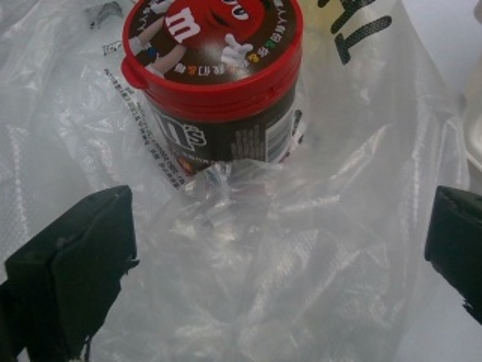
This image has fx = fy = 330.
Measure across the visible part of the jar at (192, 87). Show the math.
Actual size ≈ 5.7 cm
Opposite edges: (136, 88), (296, 86)
Size in the image = √((296 − 136)² + (88 − 86)²) = 160 px
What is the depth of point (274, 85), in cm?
11.0
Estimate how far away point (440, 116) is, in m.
0.11
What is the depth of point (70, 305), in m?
0.06
